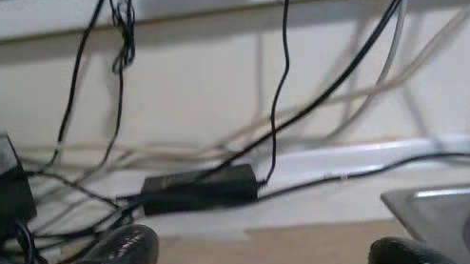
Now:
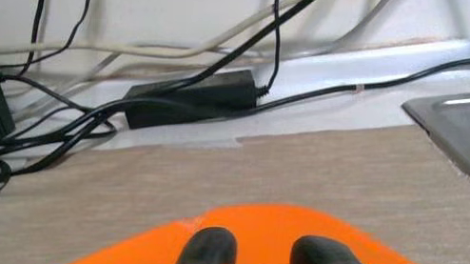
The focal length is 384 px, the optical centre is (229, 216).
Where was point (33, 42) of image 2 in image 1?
[59, 142]
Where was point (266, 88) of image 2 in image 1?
[265, 181]
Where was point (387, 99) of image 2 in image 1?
[368, 190]
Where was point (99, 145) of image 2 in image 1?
hidden
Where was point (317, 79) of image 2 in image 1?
[307, 170]
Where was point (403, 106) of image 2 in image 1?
[382, 198]
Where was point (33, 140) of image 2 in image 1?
[67, 236]
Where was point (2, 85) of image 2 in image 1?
[29, 179]
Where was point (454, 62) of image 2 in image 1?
[419, 156]
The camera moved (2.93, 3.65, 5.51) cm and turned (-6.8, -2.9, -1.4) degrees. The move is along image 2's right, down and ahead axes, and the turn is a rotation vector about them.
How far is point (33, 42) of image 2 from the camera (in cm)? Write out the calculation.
Match in image 1: (59, 142)
Lens distortion: small
Corrected for the turn = (59, 142) rotated by (6.8, 2.9, 1.4) degrees = (79, 91)
Shift in y = 91 − 42 = 49 px
Pixels from centre = 91 − 216 = -125 px
Depth = (focal length × move down − pixels from centre × move ahead) ÷ shift = (384 × 3.65 − (-125) × 5.51) ÷ 49 = (1401.6 − (-688.75)) ÷ 49 = 2090.35 ÷ 49 = 42.7 cm
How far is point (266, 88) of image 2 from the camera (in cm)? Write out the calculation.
Match in image 1: (265, 181)
Lens distortion: small
Corrected for the turn = (265, 181) rotated by (6.8, 2.9, 1.4) degrees = (287, 135)
Shift in y = 135 − 88 = 47 px
Pixels from centre = 135 − 216 = -81 px
Depth = (focal length × move down − pixels from centre × move ahead) ÷ shift = (384 × 3.65 − (-81) × 5.51) ÷ 47 = (1401.6 − (-446.31)) ÷ 47 = 1847.91 ÷ 47 = 39.3 cm
